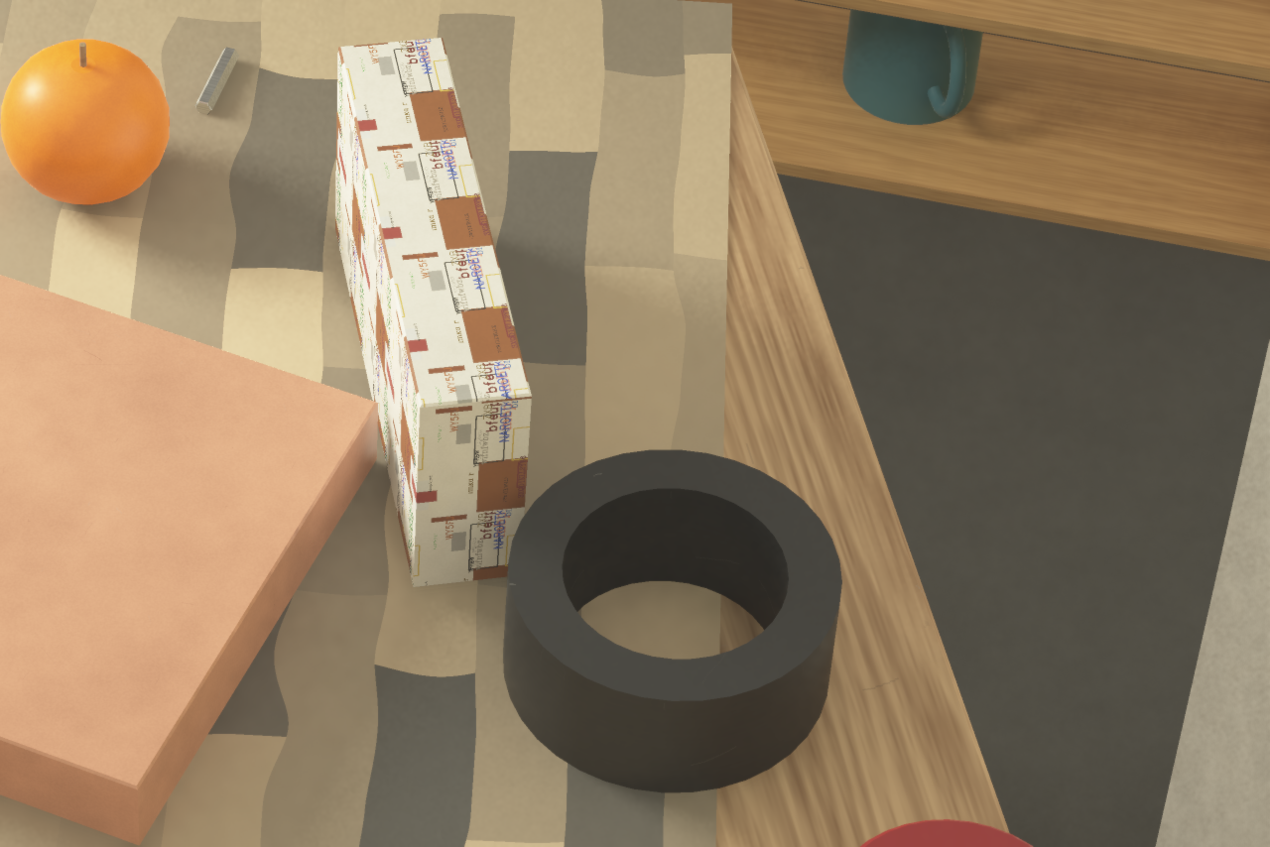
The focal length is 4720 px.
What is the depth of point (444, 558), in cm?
162.2
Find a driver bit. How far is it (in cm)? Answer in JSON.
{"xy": [216, 80], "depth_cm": 179.0}
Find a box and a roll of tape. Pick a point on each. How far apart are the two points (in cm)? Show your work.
Box: pixel (431, 311), depth ≈ 159.3 cm
Roll of tape: pixel (664, 699), depth ≈ 154.0 cm
Difference across the image ≈ 15.0 cm
Depth difference = 159.3 - 154.0 = 5.3 cm
Distance = √(difference across the image² + depth difference²) = √(15.0² + 5.3²) = 15.9 cm
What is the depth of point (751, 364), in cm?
171.5
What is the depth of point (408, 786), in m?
1.571
